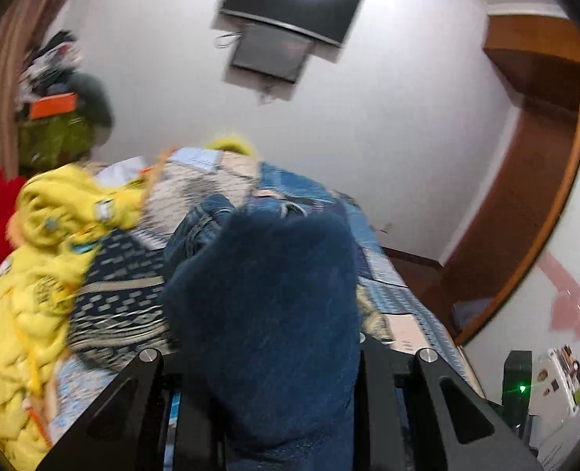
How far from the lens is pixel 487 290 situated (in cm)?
142.6

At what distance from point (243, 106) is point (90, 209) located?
1.14 metres

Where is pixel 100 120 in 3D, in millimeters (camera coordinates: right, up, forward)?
(-1168, 703, 1007)

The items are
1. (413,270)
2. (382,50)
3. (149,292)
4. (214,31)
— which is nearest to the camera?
(149,292)

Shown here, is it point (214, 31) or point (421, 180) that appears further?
point (421, 180)

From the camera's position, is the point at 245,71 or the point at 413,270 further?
the point at 413,270

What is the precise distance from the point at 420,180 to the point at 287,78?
3.948 feet

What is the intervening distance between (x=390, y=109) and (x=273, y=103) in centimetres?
73.9

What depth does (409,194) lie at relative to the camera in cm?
165.8

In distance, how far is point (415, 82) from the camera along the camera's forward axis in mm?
1179

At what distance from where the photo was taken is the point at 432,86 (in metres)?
1.19

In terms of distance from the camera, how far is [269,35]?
931 mm

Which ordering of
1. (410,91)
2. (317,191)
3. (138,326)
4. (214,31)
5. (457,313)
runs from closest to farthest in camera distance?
(138,326), (317,191), (214,31), (410,91), (457,313)

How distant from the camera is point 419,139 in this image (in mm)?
1415

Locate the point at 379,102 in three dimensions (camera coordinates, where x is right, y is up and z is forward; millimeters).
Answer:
(564, 827, 1260)

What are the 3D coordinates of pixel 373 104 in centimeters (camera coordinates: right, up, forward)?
(52.2, 80.8, 126.4)

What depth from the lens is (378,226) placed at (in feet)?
5.89

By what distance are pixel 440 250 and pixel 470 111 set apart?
1356 millimetres

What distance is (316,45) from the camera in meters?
1.04

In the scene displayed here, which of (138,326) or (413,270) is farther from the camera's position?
(413,270)

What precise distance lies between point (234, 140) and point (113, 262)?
3.873 feet

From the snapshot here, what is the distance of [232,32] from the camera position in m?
0.94

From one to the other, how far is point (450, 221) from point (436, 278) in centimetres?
55.3
